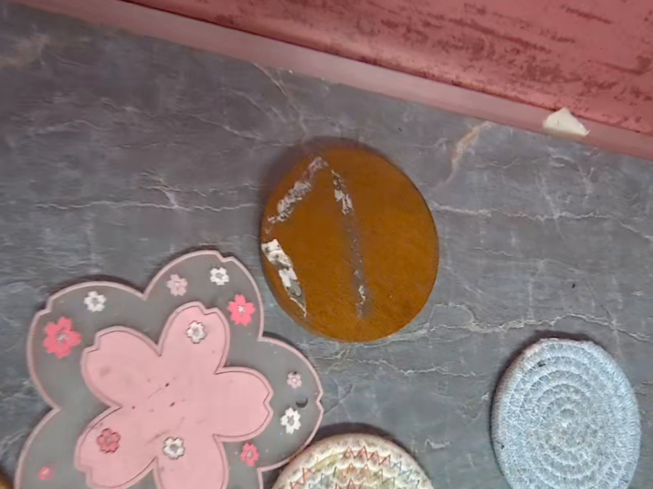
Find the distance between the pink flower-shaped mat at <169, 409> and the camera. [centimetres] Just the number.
22.5
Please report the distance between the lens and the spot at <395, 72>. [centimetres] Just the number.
32.0
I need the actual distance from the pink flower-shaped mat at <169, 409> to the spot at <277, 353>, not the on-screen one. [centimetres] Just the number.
6.4
